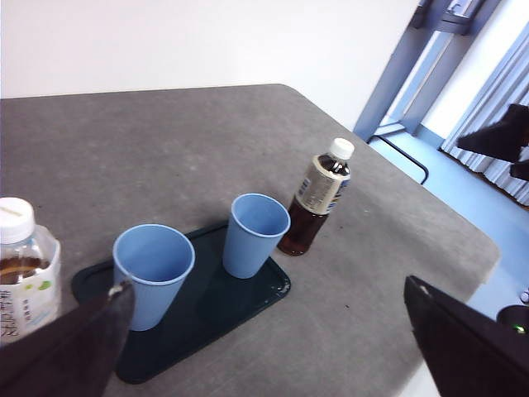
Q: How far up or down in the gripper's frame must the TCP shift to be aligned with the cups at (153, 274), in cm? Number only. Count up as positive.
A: -17.5
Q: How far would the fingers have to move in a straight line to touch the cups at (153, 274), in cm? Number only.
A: 37.0
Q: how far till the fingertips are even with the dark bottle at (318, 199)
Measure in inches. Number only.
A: 16.2
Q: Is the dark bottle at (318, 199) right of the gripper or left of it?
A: right
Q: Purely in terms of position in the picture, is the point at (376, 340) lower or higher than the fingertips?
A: lower
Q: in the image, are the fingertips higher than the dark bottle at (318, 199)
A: no
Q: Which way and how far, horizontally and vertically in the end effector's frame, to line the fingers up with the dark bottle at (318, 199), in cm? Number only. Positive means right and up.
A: [7.0, -12.3]
